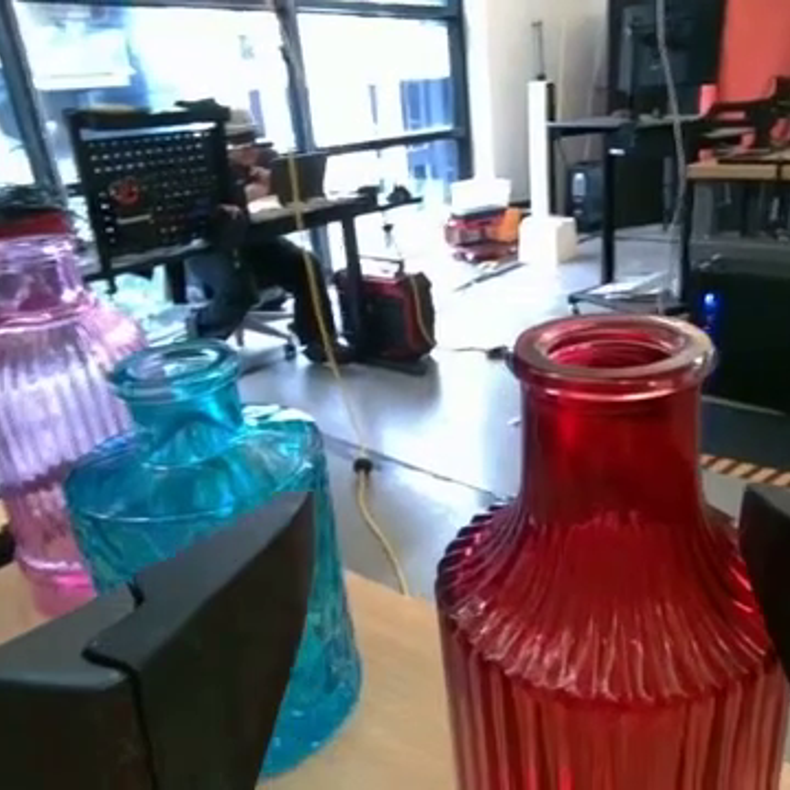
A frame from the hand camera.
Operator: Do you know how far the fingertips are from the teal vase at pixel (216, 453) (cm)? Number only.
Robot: 9.2
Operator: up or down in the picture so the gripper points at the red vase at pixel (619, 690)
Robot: down
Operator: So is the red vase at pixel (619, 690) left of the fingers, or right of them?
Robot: right
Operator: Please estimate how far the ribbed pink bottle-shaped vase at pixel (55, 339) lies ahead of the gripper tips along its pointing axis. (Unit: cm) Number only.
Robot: 12.5
